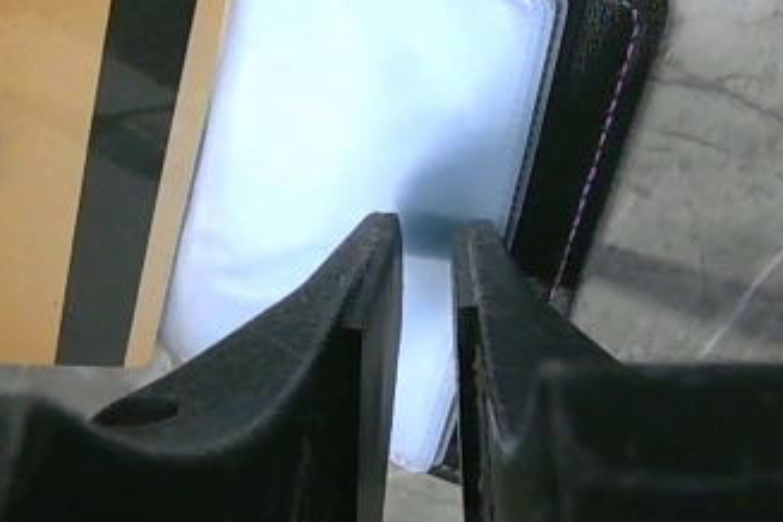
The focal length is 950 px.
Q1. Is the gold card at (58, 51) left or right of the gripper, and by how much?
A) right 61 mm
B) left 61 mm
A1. B

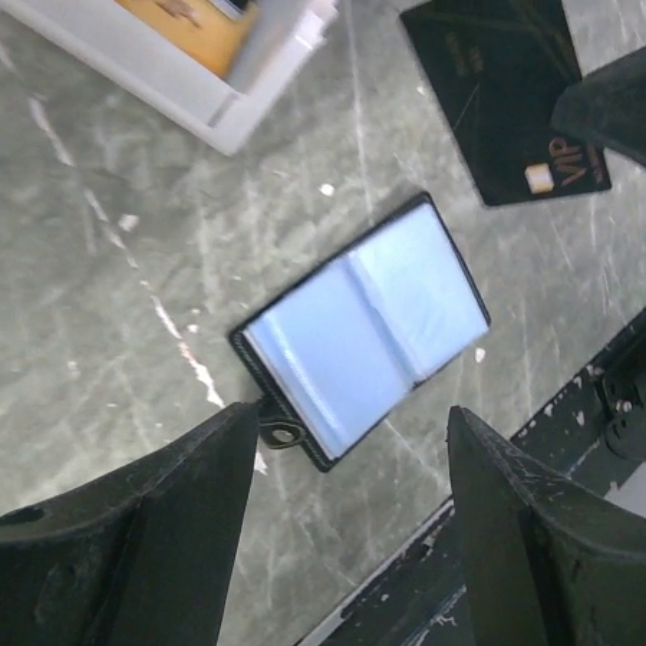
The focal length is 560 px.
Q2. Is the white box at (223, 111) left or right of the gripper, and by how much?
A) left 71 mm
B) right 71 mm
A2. A

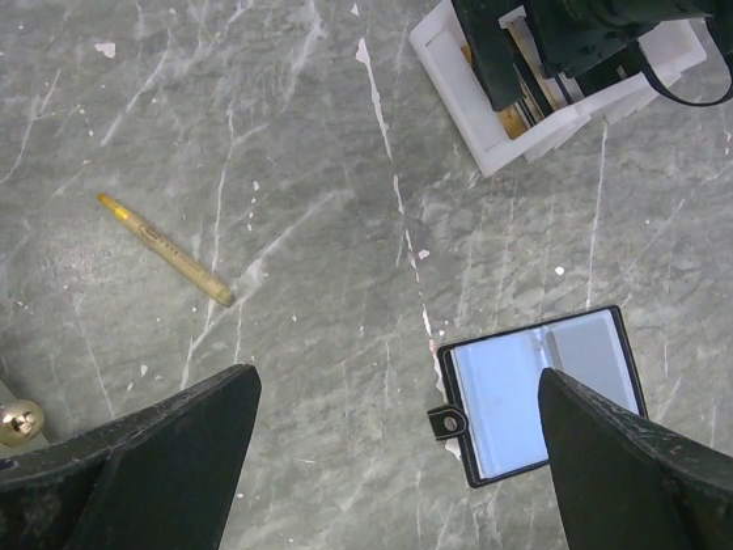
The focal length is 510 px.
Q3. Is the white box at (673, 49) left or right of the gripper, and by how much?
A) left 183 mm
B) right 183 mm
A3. B

